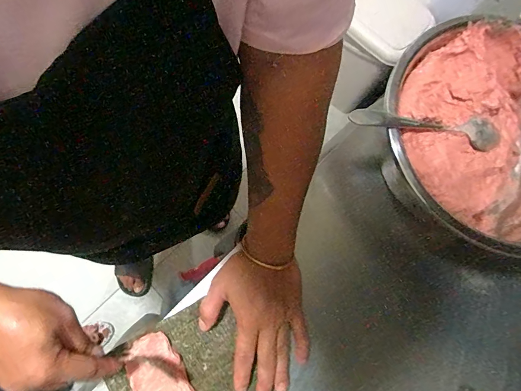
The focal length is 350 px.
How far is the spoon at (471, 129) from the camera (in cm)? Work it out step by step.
Opposite edges: (353, 111), (498, 142)
True size across the view ≈ 17.0 cm
Size in the image = √((498 − 353)² + (142 − 111)²) = 148 px
Distance = focal length × true size / size in the image = 350 × 17.0 / 148 = 40.2 cm
